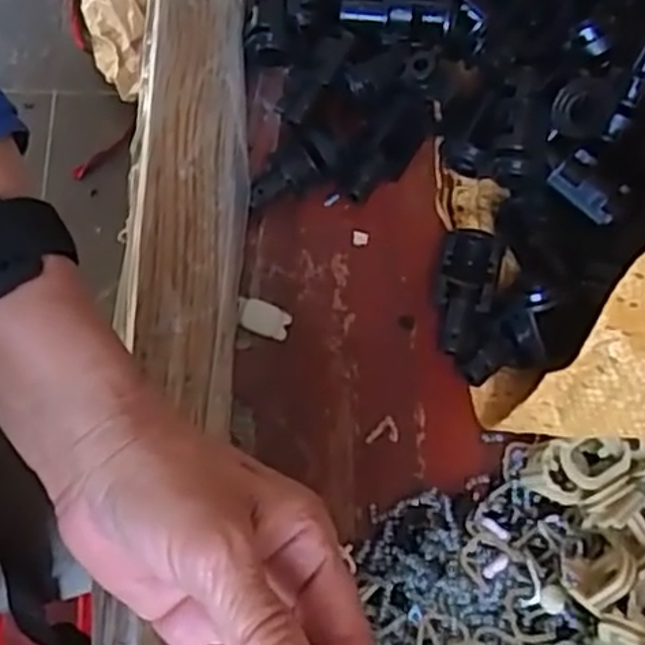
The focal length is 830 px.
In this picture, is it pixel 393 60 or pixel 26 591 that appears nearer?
pixel 393 60

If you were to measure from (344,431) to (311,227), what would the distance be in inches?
3.63

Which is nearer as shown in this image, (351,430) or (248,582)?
(248,582)

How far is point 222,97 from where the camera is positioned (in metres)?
0.37

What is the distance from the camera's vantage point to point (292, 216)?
0.38 meters

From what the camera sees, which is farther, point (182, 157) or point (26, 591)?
point (26, 591)

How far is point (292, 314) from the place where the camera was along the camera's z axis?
14.30 inches

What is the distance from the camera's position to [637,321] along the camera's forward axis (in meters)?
0.28

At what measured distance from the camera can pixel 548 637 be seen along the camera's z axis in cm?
32.9

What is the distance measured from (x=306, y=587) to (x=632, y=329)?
13.2cm

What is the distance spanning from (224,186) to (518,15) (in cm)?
16.2

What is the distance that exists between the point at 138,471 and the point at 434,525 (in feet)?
0.45

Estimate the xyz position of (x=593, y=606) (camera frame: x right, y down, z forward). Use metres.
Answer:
(0.096, 0.100, 0.324)

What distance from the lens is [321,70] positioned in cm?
37.5

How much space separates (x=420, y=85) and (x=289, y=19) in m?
0.07

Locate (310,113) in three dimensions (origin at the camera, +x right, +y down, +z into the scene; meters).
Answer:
(-0.006, -0.097, 0.375)

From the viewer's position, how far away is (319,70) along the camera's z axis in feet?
1.23

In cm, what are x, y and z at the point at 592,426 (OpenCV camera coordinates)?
(9.5, 3.5, 31.2)

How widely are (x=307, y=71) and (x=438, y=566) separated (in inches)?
8.55

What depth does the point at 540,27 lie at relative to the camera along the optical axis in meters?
0.38

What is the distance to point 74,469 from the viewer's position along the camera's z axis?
26.4 centimetres

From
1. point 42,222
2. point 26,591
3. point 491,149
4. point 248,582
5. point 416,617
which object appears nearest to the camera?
point 248,582

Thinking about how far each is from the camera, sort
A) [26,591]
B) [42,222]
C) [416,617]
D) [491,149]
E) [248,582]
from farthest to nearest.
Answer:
[26,591]
[491,149]
[416,617]
[42,222]
[248,582]
